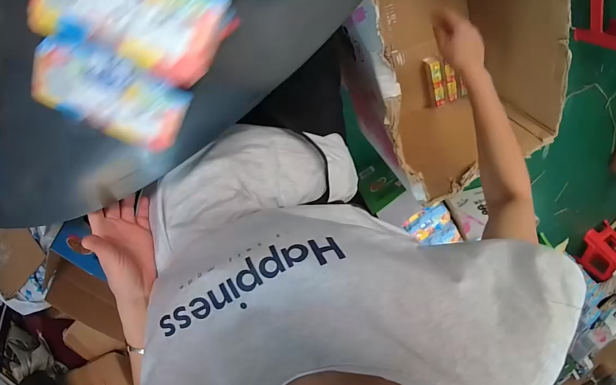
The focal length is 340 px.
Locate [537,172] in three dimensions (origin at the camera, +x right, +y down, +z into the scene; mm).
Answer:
(1249, -75, 1536)

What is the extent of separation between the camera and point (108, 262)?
1.013 feet

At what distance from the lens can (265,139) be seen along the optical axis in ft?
1.297

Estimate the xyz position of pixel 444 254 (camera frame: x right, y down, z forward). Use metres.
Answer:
(0.104, 0.051, 0.245)

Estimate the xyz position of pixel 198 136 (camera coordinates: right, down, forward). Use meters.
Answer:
(-0.098, -0.047, 0.287)

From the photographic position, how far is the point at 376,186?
114.4 cm

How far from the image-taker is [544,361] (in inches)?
6.38

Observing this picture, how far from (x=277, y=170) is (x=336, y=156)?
0.086 metres

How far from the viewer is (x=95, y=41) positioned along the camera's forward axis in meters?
0.191

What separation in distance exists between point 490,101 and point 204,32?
1.318 ft

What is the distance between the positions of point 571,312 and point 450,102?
2.276 feet

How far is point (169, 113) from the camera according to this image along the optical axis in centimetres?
25.8

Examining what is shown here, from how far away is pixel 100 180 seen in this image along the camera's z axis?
0.289 meters

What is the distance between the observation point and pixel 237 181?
1.191 feet

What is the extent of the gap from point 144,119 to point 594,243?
3.892 meters

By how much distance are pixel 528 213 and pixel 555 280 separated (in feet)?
0.663

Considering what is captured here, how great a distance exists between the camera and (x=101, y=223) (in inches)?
13.28
